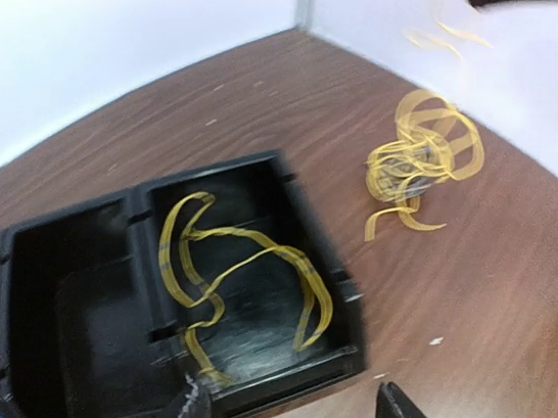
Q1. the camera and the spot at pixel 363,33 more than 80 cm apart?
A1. no

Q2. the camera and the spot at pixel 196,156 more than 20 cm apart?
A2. yes

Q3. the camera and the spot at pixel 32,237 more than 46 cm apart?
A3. no

